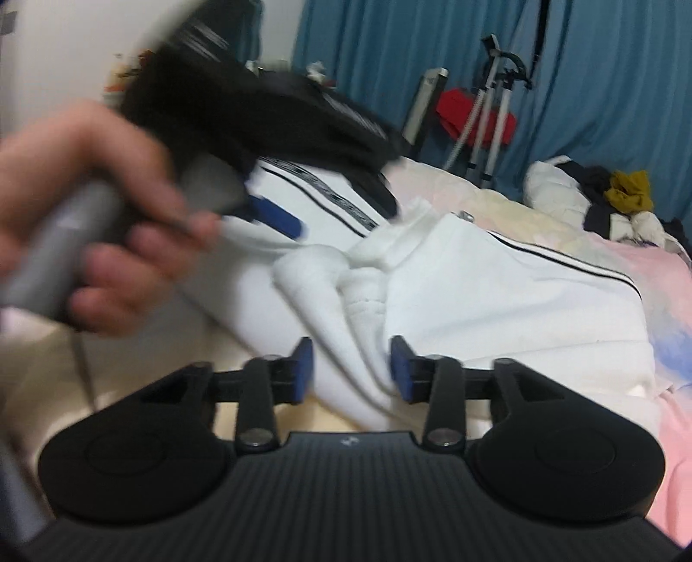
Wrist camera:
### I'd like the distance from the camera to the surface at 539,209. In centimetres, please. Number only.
97.6

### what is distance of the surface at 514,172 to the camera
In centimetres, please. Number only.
143.0

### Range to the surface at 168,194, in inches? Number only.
4.8

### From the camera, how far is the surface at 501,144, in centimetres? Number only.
139.7

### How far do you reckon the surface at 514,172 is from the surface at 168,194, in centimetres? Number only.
165.5

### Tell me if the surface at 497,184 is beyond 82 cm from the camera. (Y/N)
Y

